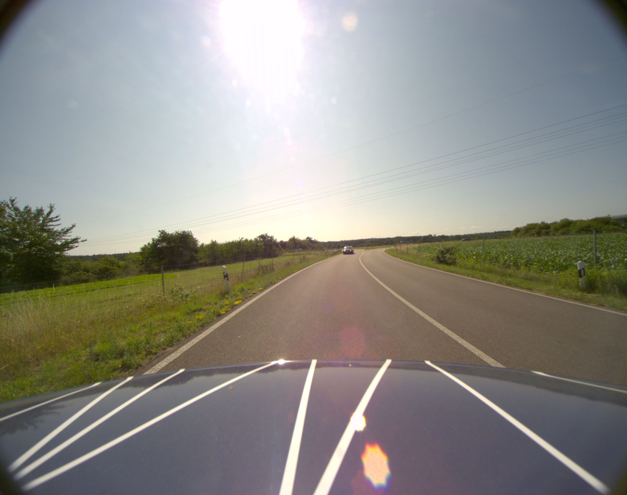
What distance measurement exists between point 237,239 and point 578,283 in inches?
2291

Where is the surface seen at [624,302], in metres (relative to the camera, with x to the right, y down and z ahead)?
(8.12, 1.36, 5.77)

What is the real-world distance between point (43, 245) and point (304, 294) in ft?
97.5

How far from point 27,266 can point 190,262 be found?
759 inches

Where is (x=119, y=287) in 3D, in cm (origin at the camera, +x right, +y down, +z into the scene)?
(-1787, 338, 2015)

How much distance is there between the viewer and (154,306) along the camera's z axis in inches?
258

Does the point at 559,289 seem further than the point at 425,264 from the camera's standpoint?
No

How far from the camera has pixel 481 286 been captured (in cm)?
874

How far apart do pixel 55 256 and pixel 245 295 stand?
100ft

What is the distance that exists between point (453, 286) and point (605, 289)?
3.70m

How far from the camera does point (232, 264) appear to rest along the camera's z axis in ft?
145

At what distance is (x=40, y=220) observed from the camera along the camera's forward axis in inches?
891

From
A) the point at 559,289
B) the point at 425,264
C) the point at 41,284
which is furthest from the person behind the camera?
the point at 41,284

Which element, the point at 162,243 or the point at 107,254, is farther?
the point at 162,243

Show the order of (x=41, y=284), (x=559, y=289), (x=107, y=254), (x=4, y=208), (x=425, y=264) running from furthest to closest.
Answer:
(x=107, y=254), (x=41, y=284), (x=4, y=208), (x=425, y=264), (x=559, y=289)

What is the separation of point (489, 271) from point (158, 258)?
145 feet

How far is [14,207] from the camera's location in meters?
21.4

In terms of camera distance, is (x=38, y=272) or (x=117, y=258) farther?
(x=117, y=258)

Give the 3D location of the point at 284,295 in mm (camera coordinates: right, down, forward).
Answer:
(-1044, 1592, 7703)

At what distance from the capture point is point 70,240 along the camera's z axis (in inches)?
970

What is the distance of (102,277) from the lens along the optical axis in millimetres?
26669

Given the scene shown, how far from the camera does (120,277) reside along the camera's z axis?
28328 millimetres

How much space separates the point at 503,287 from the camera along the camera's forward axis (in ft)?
27.4
